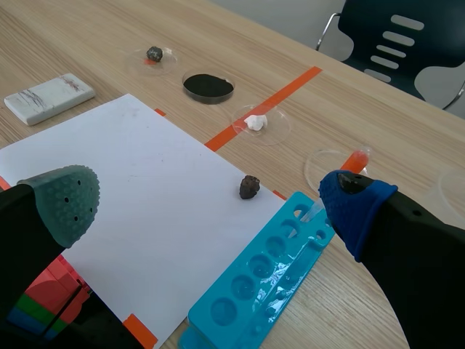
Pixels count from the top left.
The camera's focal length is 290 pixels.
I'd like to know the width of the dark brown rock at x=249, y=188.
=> approximately 2.4 centimetres
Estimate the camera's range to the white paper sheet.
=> approximately 31.5 centimetres
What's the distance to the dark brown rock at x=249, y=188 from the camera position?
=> approximately 33.6 centimetres
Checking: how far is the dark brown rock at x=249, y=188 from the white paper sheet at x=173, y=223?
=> approximately 9.6 centimetres
